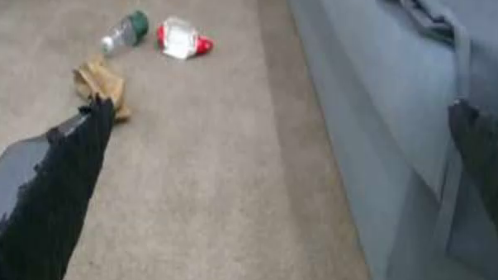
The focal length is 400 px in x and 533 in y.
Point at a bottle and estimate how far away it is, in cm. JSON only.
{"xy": [129, 32], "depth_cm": 111.8}
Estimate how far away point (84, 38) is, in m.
1.15
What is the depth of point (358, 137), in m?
0.69
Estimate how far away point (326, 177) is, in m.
0.79
